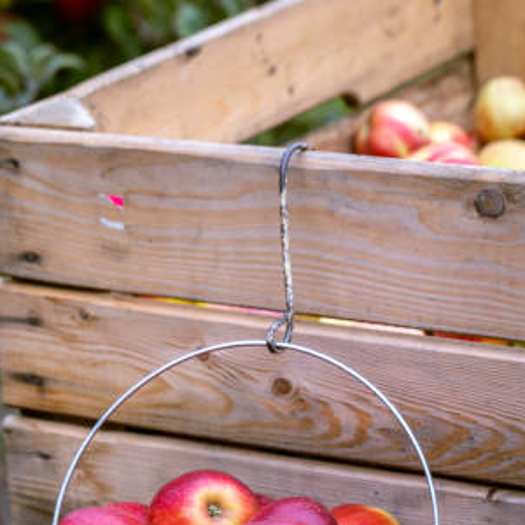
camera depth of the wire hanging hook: 1.2 metres
